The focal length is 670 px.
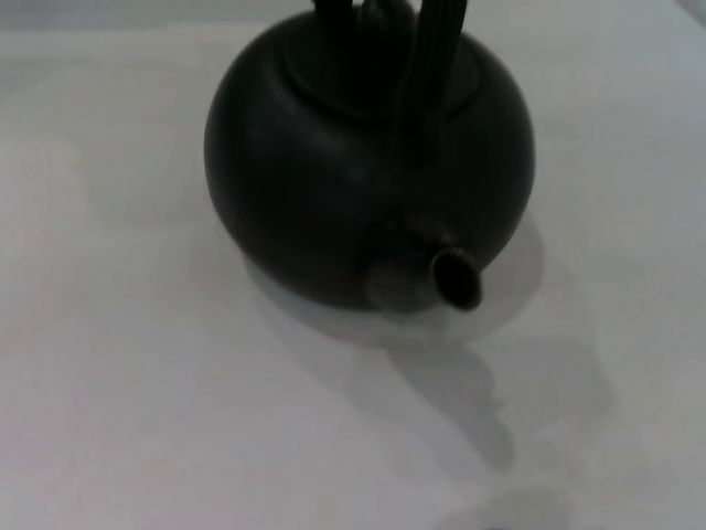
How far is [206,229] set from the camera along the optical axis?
0.967 feet

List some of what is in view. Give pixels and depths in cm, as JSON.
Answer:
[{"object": "teapot", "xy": [354, 166], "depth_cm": 21.6}]

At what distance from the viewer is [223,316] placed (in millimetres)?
267

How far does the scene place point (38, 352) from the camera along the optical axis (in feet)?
0.814

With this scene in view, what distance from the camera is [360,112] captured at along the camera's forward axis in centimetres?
21.8

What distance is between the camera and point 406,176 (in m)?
0.216

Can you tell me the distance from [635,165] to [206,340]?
0.239 metres

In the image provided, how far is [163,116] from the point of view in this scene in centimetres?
34.0

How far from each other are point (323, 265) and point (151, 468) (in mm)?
89

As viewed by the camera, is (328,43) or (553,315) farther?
(553,315)

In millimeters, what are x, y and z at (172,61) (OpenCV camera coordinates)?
(-103, -113, 370)

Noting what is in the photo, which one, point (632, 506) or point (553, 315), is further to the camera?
point (553, 315)

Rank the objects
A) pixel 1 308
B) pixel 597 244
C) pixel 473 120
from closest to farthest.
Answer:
pixel 473 120 → pixel 1 308 → pixel 597 244

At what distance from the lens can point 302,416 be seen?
0.243m

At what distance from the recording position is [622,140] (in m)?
0.365

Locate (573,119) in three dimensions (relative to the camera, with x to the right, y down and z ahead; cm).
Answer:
(11.8, -8.1, 37.2)

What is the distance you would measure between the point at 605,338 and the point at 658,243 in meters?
0.068

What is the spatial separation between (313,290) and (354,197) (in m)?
0.047
